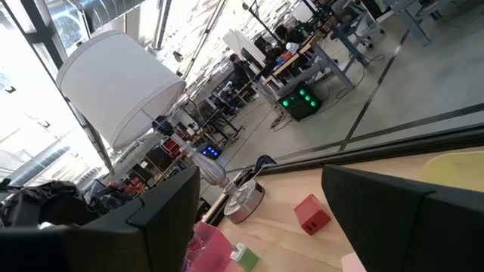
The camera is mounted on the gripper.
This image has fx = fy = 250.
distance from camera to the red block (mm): 393
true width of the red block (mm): 46
